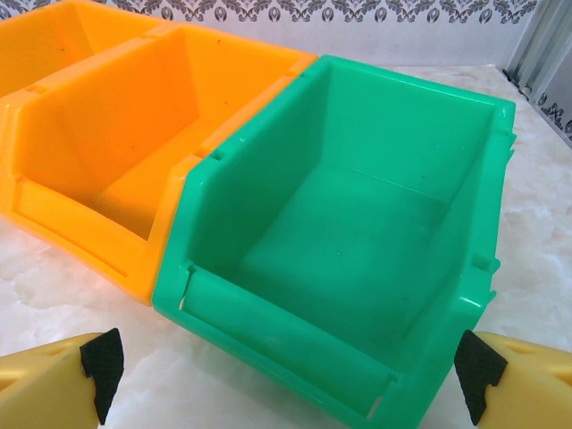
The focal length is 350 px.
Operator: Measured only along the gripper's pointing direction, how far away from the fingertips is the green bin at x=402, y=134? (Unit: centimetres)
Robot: 16.4 centimetres.
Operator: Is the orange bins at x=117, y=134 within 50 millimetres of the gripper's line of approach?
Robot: No.
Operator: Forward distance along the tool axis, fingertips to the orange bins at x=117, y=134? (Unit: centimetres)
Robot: 17.8 centimetres.
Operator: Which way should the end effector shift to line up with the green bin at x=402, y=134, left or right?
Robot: Right.
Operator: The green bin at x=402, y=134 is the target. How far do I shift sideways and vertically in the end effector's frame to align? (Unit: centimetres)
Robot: 7.7 centimetres to the right, 2.1 centimetres up.
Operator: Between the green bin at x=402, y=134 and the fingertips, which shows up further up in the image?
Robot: The green bin at x=402, y=134.
